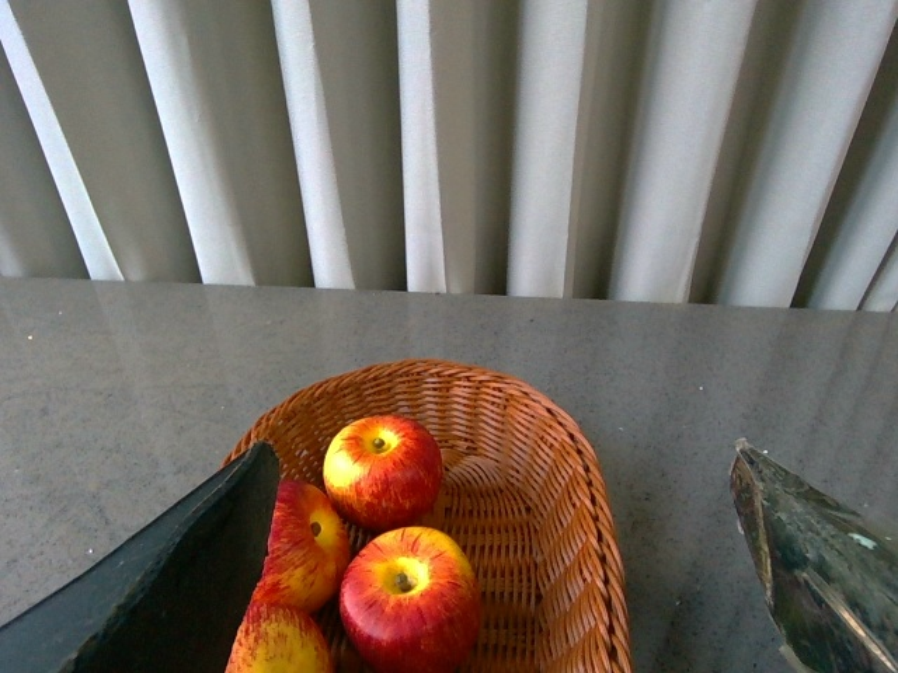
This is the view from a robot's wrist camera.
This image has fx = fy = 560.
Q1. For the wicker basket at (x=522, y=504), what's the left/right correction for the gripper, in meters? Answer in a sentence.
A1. The sideways correction needed to align the end effector with the wicker basket at (x=522, y=504) is 0.043 meters to the right.

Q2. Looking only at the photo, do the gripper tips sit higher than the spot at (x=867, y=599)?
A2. Yes.

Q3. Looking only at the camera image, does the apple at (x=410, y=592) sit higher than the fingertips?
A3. No.

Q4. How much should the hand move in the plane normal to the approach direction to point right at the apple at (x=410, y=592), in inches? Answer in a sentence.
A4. To center the apple at (x=410, y=592) on the tool axis, the gripper moves 1.0 inches to the left and 6.4 inches down.

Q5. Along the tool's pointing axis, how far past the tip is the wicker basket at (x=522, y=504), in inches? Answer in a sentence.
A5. The axial distance from the jaws to the wicker basket at (x=522, y=504) is 7.9 inches.

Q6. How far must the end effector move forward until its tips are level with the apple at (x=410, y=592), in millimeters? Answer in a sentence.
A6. The apple at (x=410, y=592) lies ahead of the gripper tips, along the gripper axis, by 91 millimeters.

